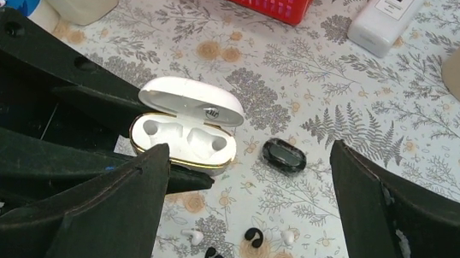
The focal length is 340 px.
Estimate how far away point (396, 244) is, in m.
0.084
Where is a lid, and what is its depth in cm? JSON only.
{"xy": [179, 96], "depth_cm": 16.1}
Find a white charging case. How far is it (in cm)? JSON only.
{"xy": [193, 108], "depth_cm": 16.8}
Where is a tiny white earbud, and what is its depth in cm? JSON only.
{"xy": [197, 235], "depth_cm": 45.1}
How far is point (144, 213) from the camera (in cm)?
11.6
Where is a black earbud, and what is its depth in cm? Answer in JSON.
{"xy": [254, 231], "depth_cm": 45.8}
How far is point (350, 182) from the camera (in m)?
0.122
